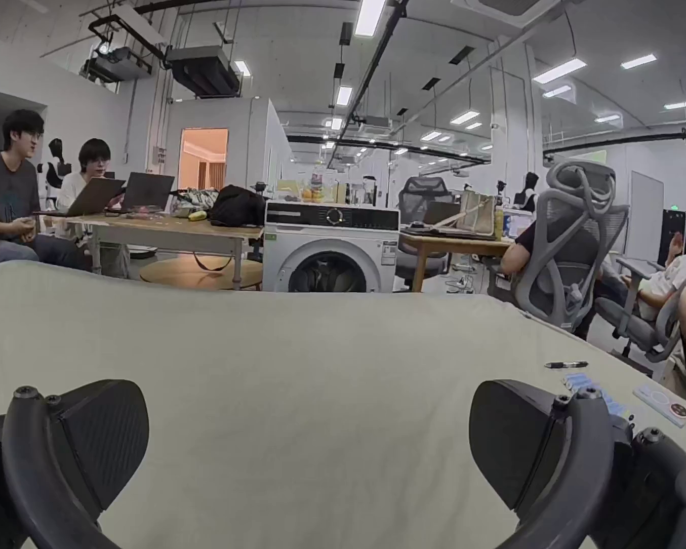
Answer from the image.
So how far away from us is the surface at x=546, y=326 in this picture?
roughly 71.4 centimetres
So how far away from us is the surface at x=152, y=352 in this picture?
roughly 43.2 centimetres
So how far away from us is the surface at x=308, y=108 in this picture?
roughly 710.1 centimetres
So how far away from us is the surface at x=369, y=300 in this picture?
roughly 90.5 centimetres
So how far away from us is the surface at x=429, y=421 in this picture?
roughly 36.3 centimetres
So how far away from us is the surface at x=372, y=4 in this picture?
roughly 246.2 centimetres
